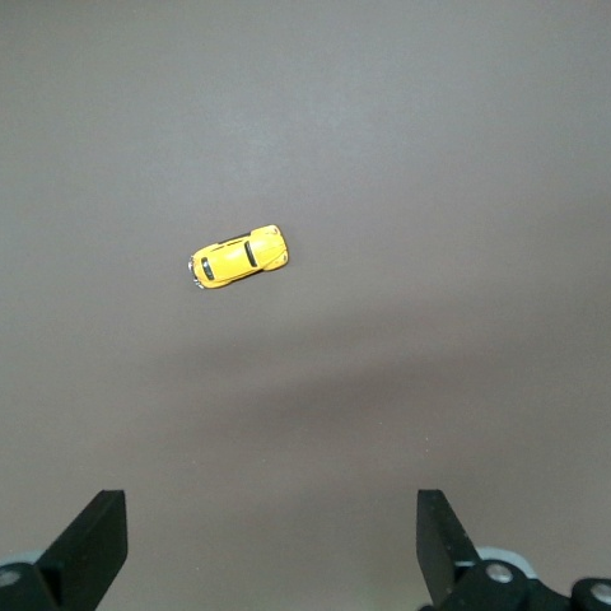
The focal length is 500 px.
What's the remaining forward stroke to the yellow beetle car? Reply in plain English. Roughly 378 millimetres.
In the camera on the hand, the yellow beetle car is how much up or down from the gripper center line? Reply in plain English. Roughly 83 millimetres up.
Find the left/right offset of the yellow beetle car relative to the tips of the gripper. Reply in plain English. About 75 millimetres to the left.
